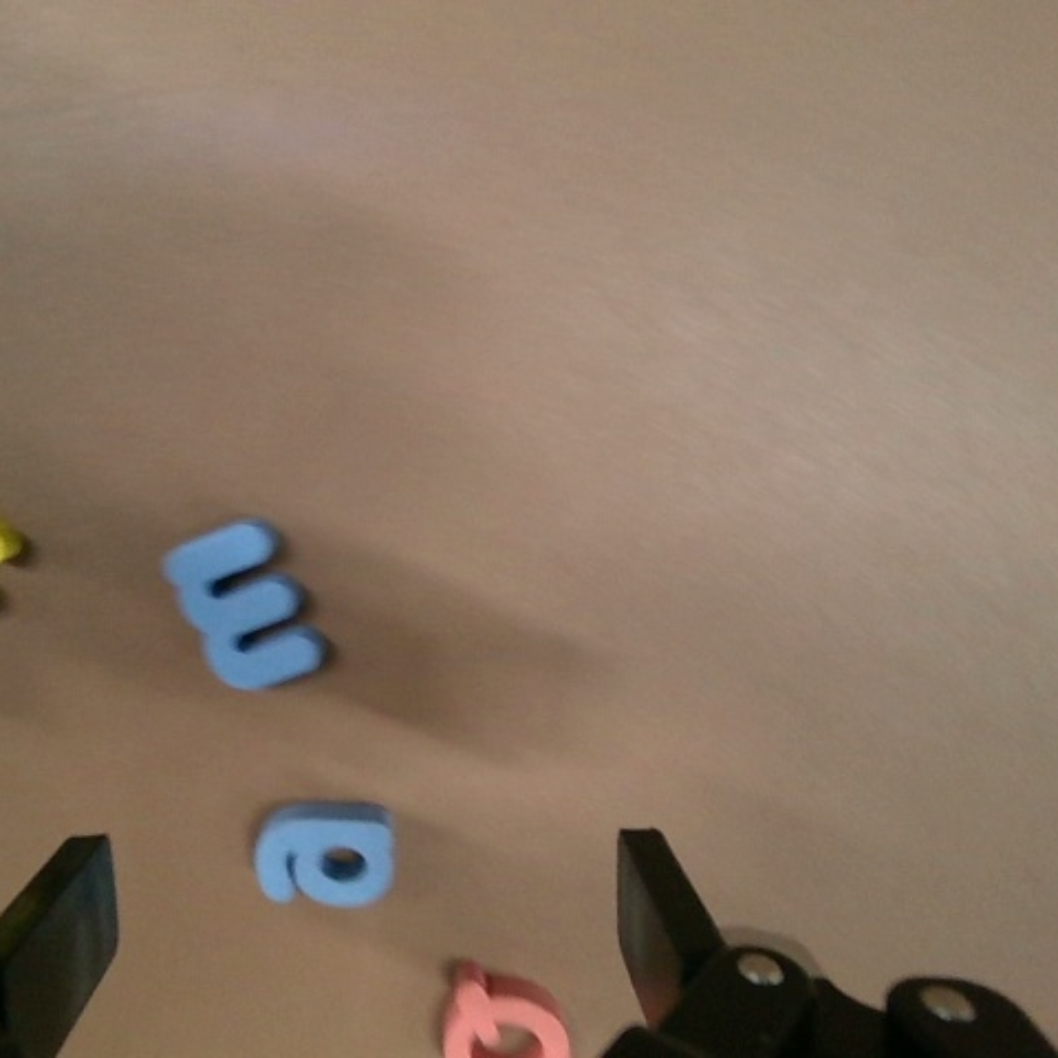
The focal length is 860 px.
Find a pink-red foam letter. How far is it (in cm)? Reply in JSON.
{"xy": [505, 1017], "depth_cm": 21.4}
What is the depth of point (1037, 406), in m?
0.179
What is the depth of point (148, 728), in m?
0.206
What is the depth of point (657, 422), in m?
0.184
